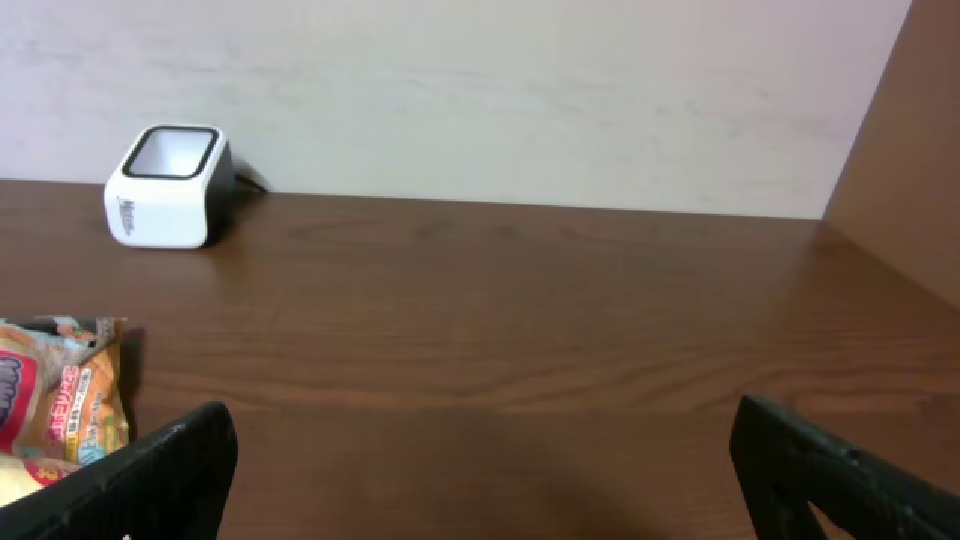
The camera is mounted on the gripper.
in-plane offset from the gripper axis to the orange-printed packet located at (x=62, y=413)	Left: 22.0 cm, down: 10.5 cm
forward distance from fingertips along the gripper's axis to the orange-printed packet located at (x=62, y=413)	12.7 cm
